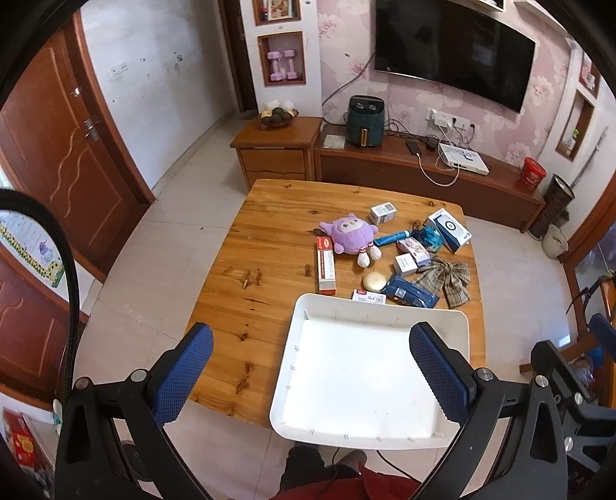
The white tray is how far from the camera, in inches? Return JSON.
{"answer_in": 15.8}
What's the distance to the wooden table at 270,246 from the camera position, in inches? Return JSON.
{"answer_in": 22.2}
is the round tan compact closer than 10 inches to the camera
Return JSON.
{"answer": false}
